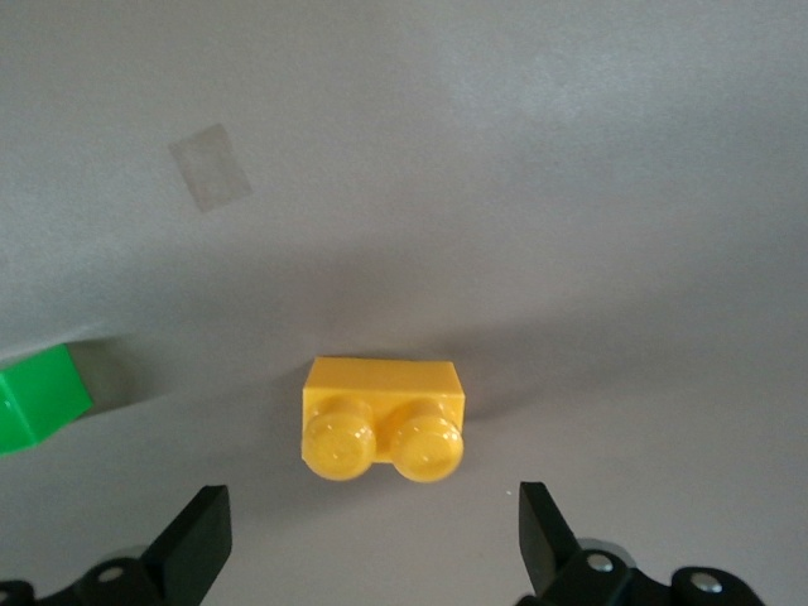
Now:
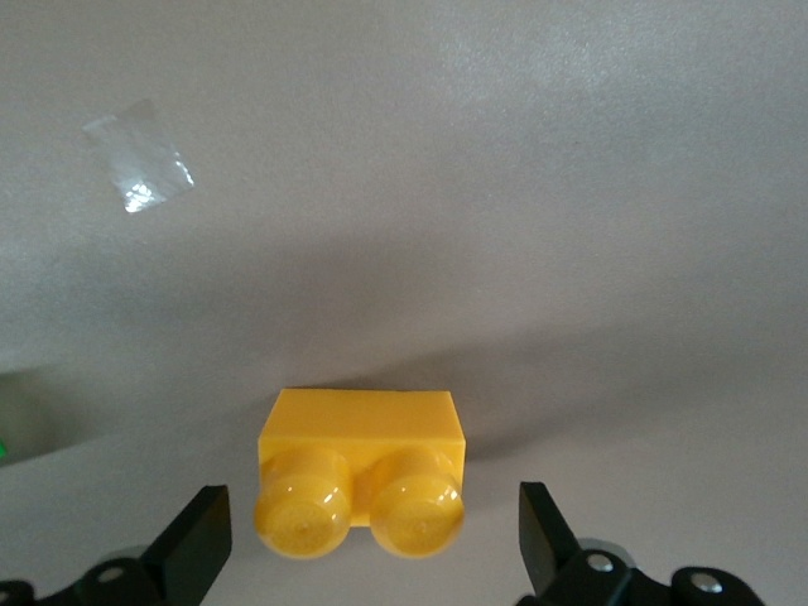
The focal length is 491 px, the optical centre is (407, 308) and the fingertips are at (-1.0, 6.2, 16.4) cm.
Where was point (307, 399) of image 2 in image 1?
[338, 364]
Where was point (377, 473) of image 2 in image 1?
[394, 417]
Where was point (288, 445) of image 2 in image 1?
[325, 394]
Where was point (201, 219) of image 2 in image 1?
[257, 217]
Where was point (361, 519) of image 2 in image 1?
[381, 454]
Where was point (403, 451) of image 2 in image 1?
[415, 401]
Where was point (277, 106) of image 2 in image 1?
[320, 130]
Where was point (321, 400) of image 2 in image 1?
[349, 365]
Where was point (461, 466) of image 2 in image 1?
[461, 415]
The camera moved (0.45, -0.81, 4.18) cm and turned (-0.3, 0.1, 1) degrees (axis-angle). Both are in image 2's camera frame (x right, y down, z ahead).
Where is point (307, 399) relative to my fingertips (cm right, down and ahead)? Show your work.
Match in image 1: (338, 364)
Lens distortion: small
Without the rotation = (338, 364) rotated by (0.3, -0.1, -1) degrees = (338, 363)
Parallax in y = 363 − 399 = -36 px
Pixels from centre = 363 − 308 = 55 px
Depth = (focal length × move down − pixels from centre × move ahead) ÷ parallax = (491 × (-0.81) − 55 × 4.18) ÷ (-36) = (-397.71 − 229.9) ÷ (-36) = -627.61 ÷ (-36) = 17.4 cm
Right of the camera = (x − centre x) × depth ÷ focal length = (307 − 407) × 17.4 ÷ 491 = -3.5 cm
Down from the camera = (y − centre y) × depth ÷ focal length = (399 − 308) × 17.4 ÷ 491 = 3.2 cm
Offset = (right, down, depth) − fingertips = (-3.5, 3.2, 17.4) − (-1.0, 6.2, 16.4) = (-2.5, -3.0, 1.0) cm
Between the fingers? no
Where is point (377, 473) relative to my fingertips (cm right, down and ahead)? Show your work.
Match in image 1: (394, 417)
Lens distortion: small
Without the rotation = (394, 417) rotated by (0.3, -0.1, -1) degrees = (395, 415)
Parallax in y = 415 − 473 = -58 px
Pixels from centre = 415 − 308 = 107 px
Depth = (focal length × move down − pixels from centre × move ahead) ÷ parallax = (491 × (-0.81) − 107 × 4.18) ÷ (-58) = (-397.71 − 447.26) ÷ (-58) = -844.97 ÷ (-58) = 14.6 cm
Right of the camera = (x − centre x) × depth ÷ focal length = (377 − 407) × 14.6 ÷ 491 = -0.9 cm
Down from the camera = (y − centre y) × depth ÷ focal length = (473 − 308) × 14.6 ÷ 491 = 4.9 cm
Offset = (right, down, depth) − fingertips = (-0.9, 4.9, 14.6) − (-1.0, 6.2, 16.4) = (0.1, -1.3, -1.8) cm
Between the fingers? maybe
